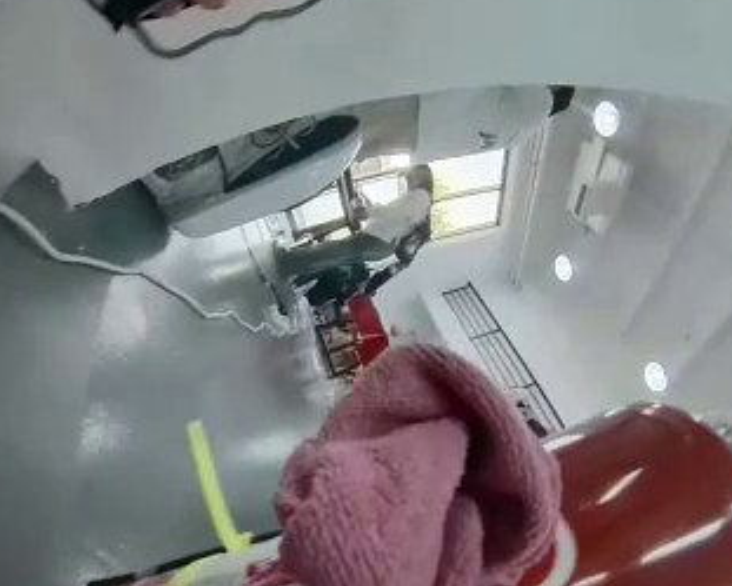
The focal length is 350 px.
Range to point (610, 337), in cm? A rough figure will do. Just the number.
665
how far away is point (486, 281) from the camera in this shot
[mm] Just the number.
9578
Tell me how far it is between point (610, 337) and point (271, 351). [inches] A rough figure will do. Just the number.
304
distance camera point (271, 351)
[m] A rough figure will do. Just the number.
1.38
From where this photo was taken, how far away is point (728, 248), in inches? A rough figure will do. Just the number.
156
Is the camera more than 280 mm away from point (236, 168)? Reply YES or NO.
YES
